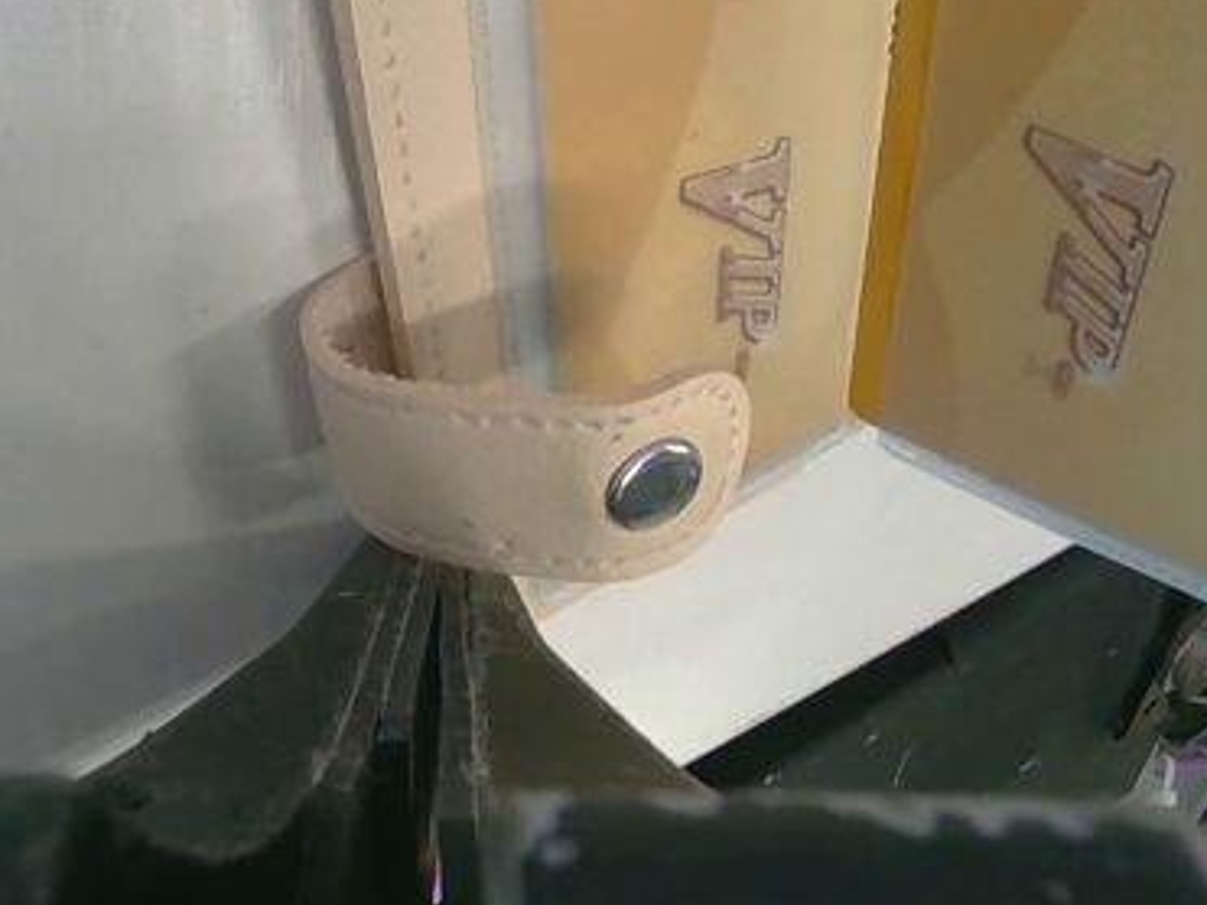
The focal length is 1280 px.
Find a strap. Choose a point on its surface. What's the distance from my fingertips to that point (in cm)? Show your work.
Where the fingertips would meet: pixel (443, 548), depth ≈ 15.0 cm
Strap: pixel (463, 476), depth ≈ 11.4 cm
Ahead = object depth − fingertip depth = 11.4 − 15.0 = -3.6 cm
Right of the fingertips ≈ 0.3 cm
Down from the fingertips ≈ -1.0 cm
Distance = √(ahead² + right² + down²) = √((-3.6)² + 0.3² + (-1.0)²) = 3.7 cm
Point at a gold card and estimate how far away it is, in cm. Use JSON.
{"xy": [1202, 37], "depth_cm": 12.4}
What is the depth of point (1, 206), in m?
0.10
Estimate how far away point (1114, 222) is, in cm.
14.1
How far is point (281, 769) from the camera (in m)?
0.08
